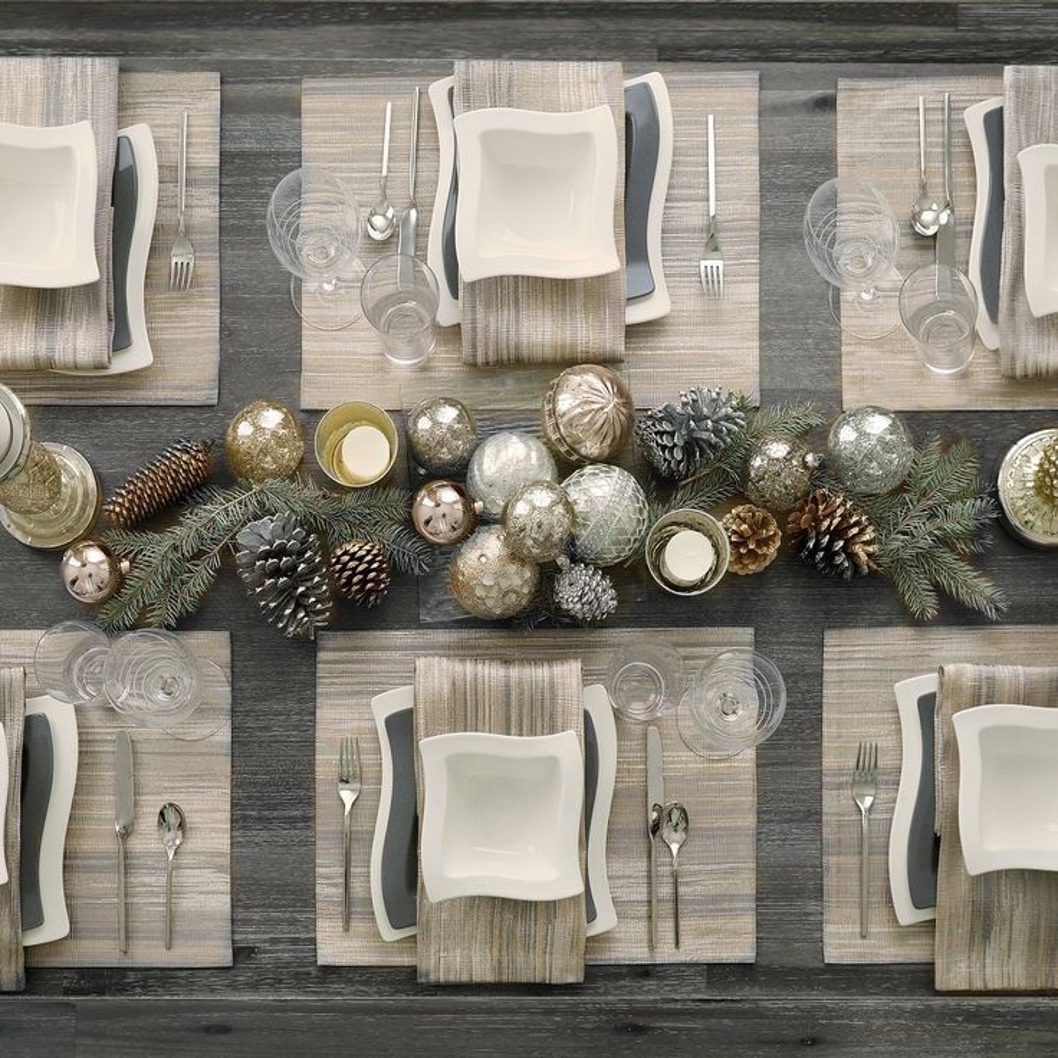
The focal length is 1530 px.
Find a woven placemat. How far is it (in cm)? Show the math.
Position in the image: (646, 344)
Endpoints: (361, 249), (758, 253)
Size in pixels = √((758 − 361)² + (253 − 249)²) = 397 px
Actual size ≈ 42.1 cm
Depth = focal length × actual size / size in pixels = 1530 × 42.1 / 397 = 162.2 cm
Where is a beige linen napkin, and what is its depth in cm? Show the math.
Position in the image: (496, 919)
Endpoints: (493, 660), (502, 982)
Size in pixels = √((502 − 493)² + (982 − 660)²) = 322 px
Actual size ≈ 33.0 cm
Depth = focal length × actual size / size in pixels = 1530 × 33.0 / 322 = 156.8 cm
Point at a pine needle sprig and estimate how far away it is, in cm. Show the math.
Position in the image: (216, 532)
Endpoints: (101, 607), (408, 500)
Size in pixels = √((408 − 101)² + (607 − 500)²) = 325 px
Actual size ≈ 33.5 cm
Depth = focal length × actual size / size in pixels = 1530 × 33.5 / 325 = 157.7 cm
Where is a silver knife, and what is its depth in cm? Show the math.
Position in the image: (122, 815)
Endpoints: (122, 732), (122, 953)
Size in pixels = 953 − 732 = 221 px
Actual size ≈ 22.8 cm
Depth = focal length × actual size / size in pixels = 1530 × 22.8 / 221 = 157.8 cm
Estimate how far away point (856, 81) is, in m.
1.628
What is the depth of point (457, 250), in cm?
155.0
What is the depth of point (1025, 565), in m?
1.606
